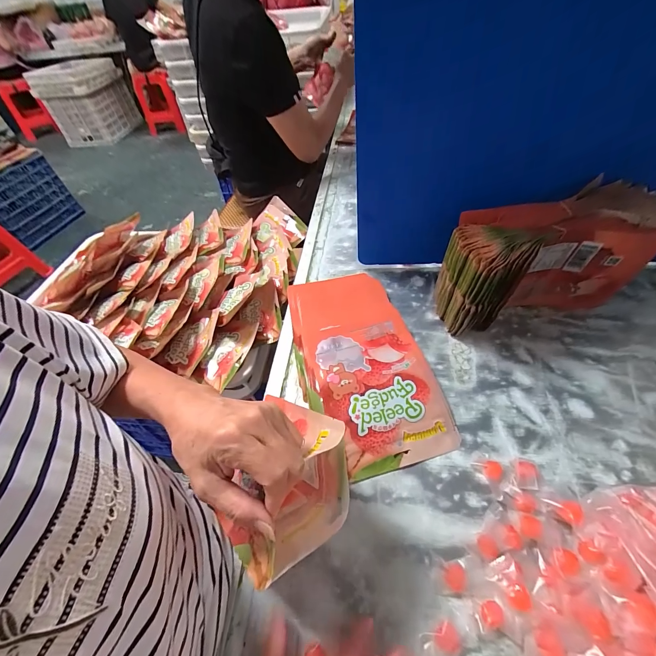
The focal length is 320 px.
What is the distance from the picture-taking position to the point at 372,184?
1.305ft

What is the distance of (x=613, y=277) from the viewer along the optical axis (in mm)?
463

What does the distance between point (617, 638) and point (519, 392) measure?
250 millimetres

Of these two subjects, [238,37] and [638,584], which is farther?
[238,37]

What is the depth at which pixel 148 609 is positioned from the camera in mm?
199

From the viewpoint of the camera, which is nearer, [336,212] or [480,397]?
[480,397]

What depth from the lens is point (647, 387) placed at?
437 millimetres

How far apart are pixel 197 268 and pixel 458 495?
68.5cm

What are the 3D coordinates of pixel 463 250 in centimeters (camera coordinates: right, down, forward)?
(18.0, -10.3, 41.9)

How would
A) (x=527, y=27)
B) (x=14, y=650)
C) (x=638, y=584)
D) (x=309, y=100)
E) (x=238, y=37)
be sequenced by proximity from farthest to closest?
(x=309, y=100) → (x=238, y=37) → (x=638, y=584) → (x=527, y=27) → (x=14, y=650)

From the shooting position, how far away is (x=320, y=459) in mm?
299

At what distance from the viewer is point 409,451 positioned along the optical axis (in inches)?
15.75

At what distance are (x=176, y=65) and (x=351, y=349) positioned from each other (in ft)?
4.69

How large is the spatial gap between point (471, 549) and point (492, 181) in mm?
437

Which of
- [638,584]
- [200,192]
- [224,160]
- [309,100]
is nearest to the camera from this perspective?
[638,584]

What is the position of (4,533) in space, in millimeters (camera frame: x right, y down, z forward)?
(-158, 100, 154)

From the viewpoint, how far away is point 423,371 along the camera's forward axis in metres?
0.45

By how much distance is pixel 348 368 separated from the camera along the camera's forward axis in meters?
0.45

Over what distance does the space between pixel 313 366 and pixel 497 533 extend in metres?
0.29

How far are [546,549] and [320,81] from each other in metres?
1.24

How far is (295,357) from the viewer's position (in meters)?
0.52

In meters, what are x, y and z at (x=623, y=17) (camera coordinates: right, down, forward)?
(0.217, -0.228, 0.231)

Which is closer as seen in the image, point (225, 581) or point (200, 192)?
point (225, 581)
